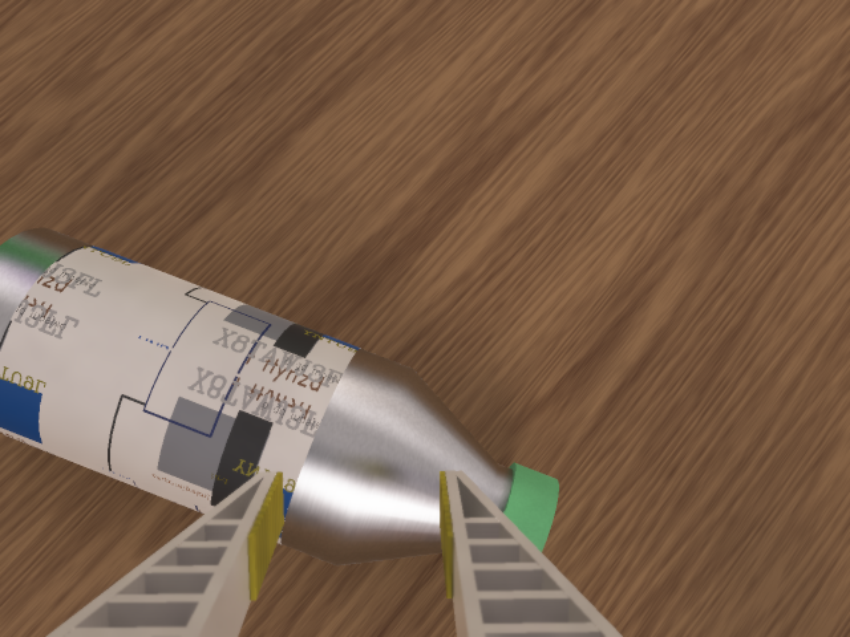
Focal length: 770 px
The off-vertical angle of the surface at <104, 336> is 85°.
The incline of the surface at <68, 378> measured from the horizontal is 21°.
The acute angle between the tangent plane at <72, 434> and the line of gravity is 40°.
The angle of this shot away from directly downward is 17°.
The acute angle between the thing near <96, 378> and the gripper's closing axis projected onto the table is 21°.
